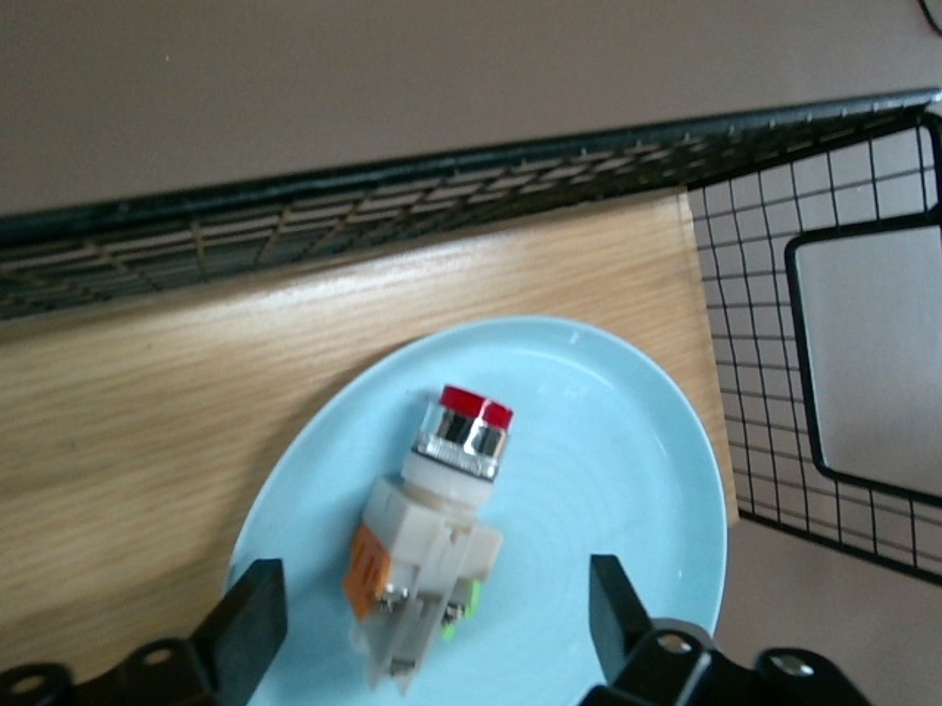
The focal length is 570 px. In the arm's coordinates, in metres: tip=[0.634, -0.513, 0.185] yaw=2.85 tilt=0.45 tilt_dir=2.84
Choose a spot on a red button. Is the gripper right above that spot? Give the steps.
Red button: pixel (436, 531)
Going straight down, the gripper lands at: (439, 574)
Gap right in the image: about -0.004 m
Gap up in the image: about 0.017 m
Image right, in the arm's axes = (cos(yaw), sin(yaw)) = (cos(2.85), sin(2.85)) = (-0.958, 0.287)
Image up, in the arm's axes = (-sin(yaw), cos(yaw)) = (-0.287, -0.958)
Move = gap right * image right + gap up * image up = -0.004 * (-0.958, 0.287) + 0.017 * (-0.287, -0.958) = (-0.001, -0.017) m
Target = tip + move = (0.634, -0.513) + (-0.001, -0.017) = (0.633, -0.530) m
Distance to move = sqrt((-0.001)^2 + (-0.017)^2) = 0.017 m
Lined up (within 0.02 m)? 0.017 < 0.02, so yes
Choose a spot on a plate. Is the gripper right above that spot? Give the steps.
Plate: pixel (618, 486)
Going straight down, the gripper lands at: (439, 574)
Gap right in the image: about 0.082 m
Gap up in the image: about 0.008 m
Image right, in the arm's axes = (cos(yaw), sin(yaw)) = (cos(2.85), sin(2.85)) = (-0.958, 0.287)
Image up, in the arm's axes = (-sin(yaw), cos(yaw)) = (-0.287, -0.958)
Move = gap right * image right + gap up * image up = 0.082 * (-0.958, 0.287) + 0.008 * (-0.287, -0.958) = (-0.081, 0.016) m
Target = tip + move = (0.634, -0.513) + (-0.081, 0.016) = (0.553, -0.497) m
Distance to move = sqrt((-0.081)^2 + 0.016^2) = 0.083 m
Lined up (within 0.02 m)? 0.083 >= 0.02, so no
